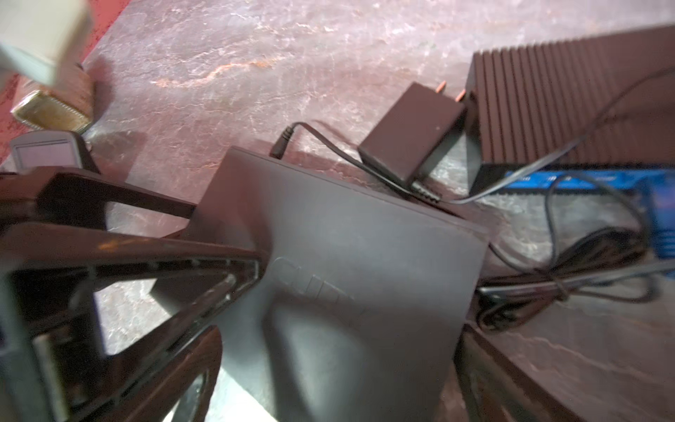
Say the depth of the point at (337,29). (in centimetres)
roughly 20.9 cm
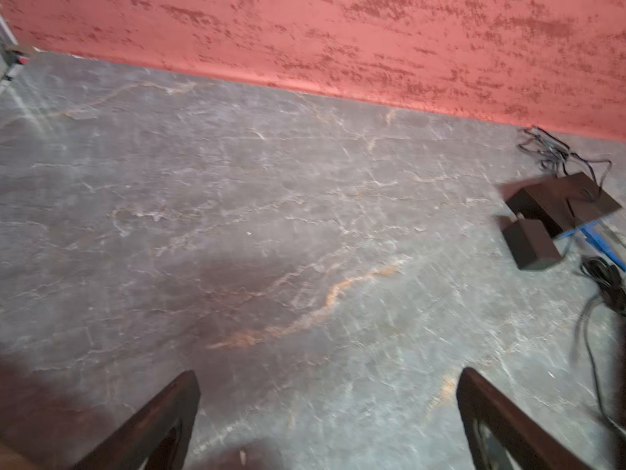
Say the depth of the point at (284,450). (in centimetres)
roughly 17.0 cm
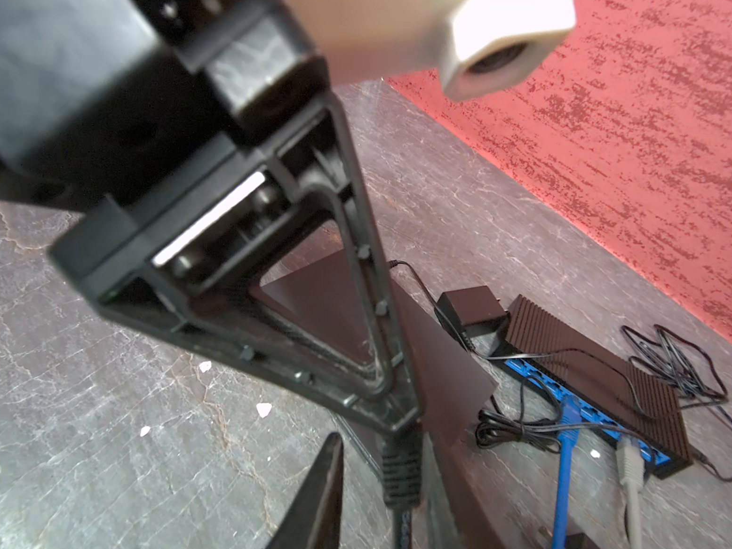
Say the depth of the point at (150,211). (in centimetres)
roughly 6.6 cm
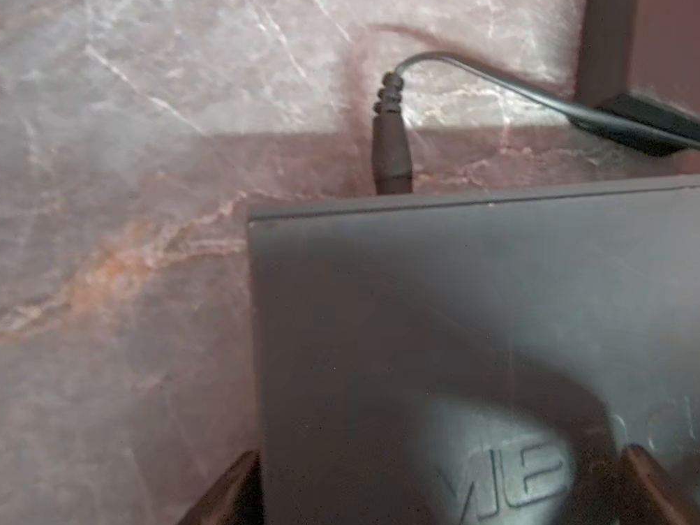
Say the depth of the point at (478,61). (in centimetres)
roughly 12.1 cm
